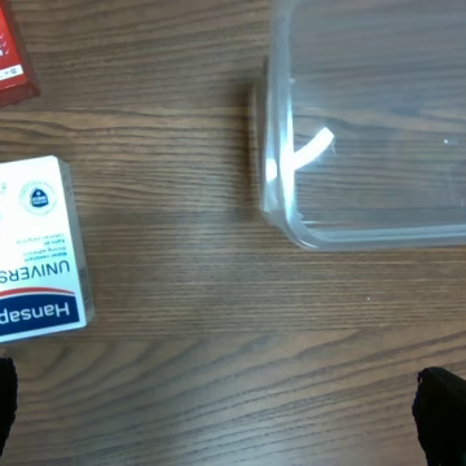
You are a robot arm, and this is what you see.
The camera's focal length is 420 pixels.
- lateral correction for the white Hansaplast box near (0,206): Left by 5.0 in.
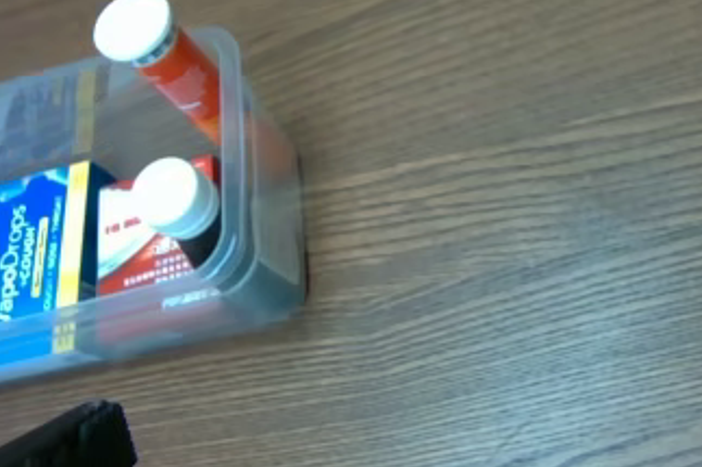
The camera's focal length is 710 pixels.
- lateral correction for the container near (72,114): Left by 8.2 in.
